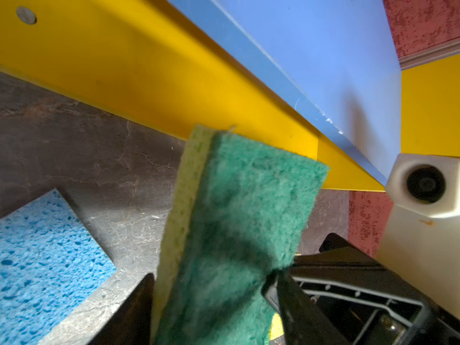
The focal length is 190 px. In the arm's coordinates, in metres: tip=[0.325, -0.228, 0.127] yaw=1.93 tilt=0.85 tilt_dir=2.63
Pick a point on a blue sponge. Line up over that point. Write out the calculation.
Blue sponge: at (24, 271)
Where the gripper would land: (215, 283)
Gap right in the image ≈ -0.070 m
Gap up in the image ≈ -0.007 m (measured in the arm's xy plane; from this camera angle, the point appears above the landing spot)
Image right, in the arm's axes = (cos(yaw), sin(yaw)) = (cos(1.93), sin(1.93)) = (-0.352, 0.936)
Image up, in the arm's axes = (-sin(yaw), cos(yaw)) = (-0.936, -0.352)
Move = gap right × image right + gap up × image up = -0.070 × (-0.352, 0.936) + (-0.007) × (-0.936, -0.352) = (0.031, -0.063) m
New position = tip + move = (0.325, -0.228) + (0.031, -0.063) = (0.356, -0.291) m
Length of the move = √(0.031² + (-0.063)²) = 0.070 m
Lined up before moving (within 0.02 m)? 0.070 ≥ 0.02, so no
